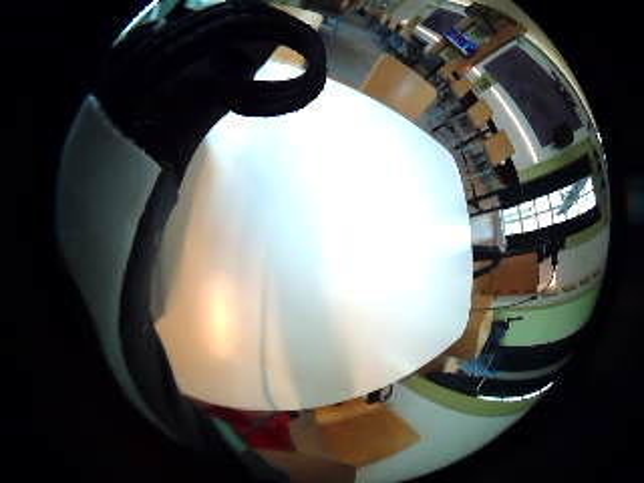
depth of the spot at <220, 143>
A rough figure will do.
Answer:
Measured from the camera, the spot at <220, 143> is 20 centimetres away.
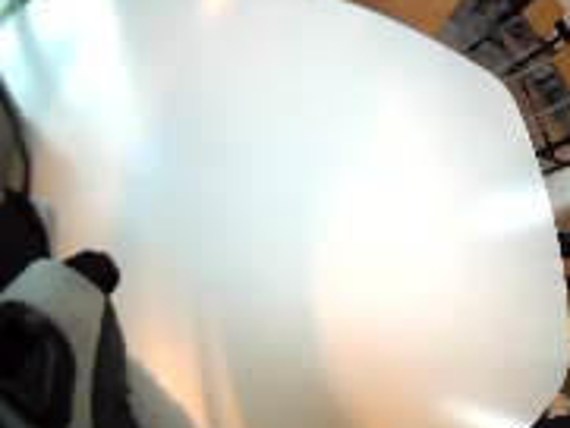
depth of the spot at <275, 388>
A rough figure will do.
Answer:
Measured from the camera, the spot at <275, 388> is 16 centimetres away.
